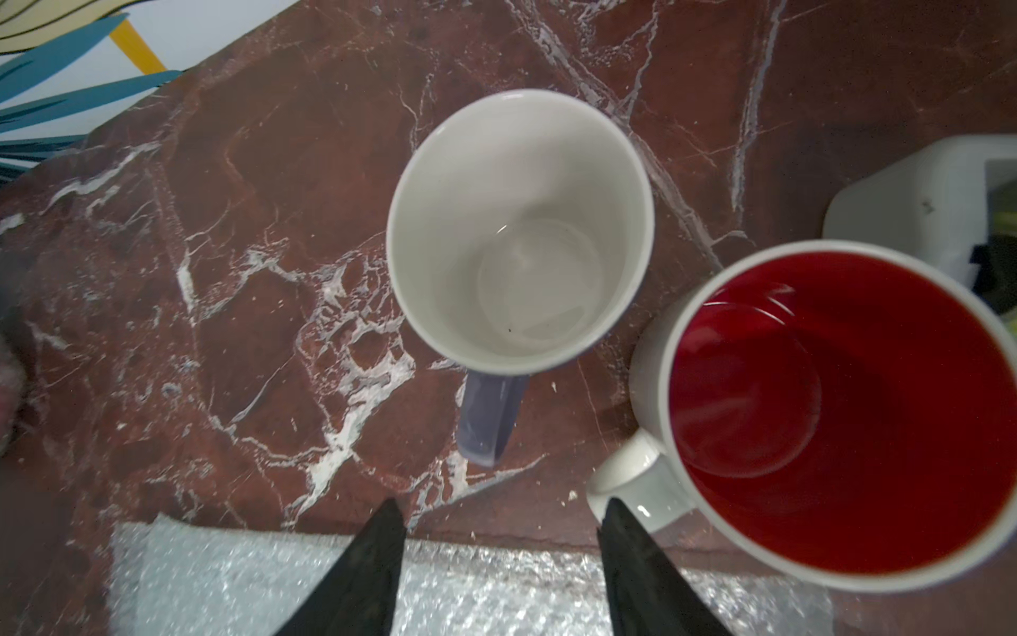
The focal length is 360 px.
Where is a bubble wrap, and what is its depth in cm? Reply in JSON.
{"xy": [196, 579], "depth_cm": 22.3}
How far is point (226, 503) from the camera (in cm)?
22.5
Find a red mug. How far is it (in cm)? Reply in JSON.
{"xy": [824, 378], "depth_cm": 14.8}
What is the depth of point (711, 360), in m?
0.17
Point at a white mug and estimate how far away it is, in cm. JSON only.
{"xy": [644, 475], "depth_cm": 11.5}
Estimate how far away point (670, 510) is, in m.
0.11
